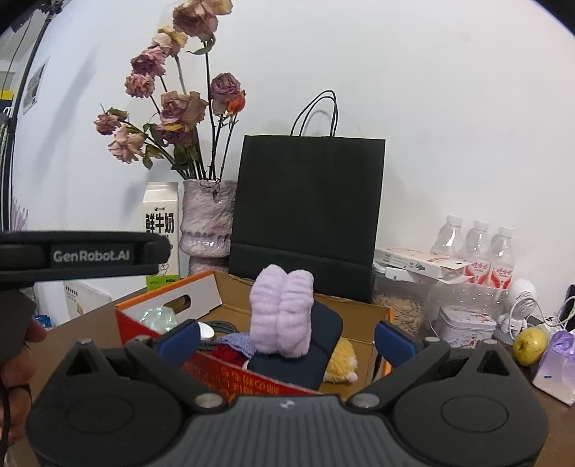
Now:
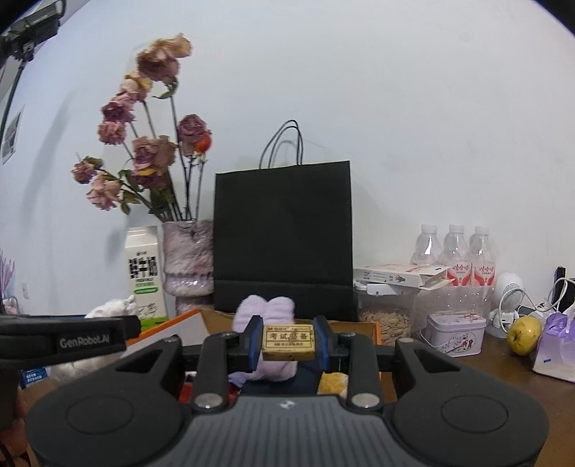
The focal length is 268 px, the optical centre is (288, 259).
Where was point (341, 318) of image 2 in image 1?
[356, 297]
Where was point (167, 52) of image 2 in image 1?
[206, 8]
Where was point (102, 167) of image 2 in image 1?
[127, 119]
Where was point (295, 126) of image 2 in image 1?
[332, 97]
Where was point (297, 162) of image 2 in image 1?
[330, 134]
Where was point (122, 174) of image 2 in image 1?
[147, 128]
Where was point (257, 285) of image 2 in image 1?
[274, 253]
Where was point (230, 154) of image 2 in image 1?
[261, 117]
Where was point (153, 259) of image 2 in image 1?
[171, 216]
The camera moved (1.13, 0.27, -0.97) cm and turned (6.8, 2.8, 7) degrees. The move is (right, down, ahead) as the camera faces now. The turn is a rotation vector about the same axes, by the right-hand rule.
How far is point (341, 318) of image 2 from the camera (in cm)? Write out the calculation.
Match in image 1: (356, 297)
Lens distortion: small
With the camera's turn undone = (356, 297) rotated by (-6.8, -2.8, -7) degrees = (350, 321)
Disparity in x = 350 − 341 = 9 px, too small to triangulate
Estimated depth ≈ 43.0 cm
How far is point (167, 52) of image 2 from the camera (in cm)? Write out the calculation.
Match in image 1: (206, 8)
Lens distortion: too large to triangulate
Estimated depth ≈ 26.3 cm
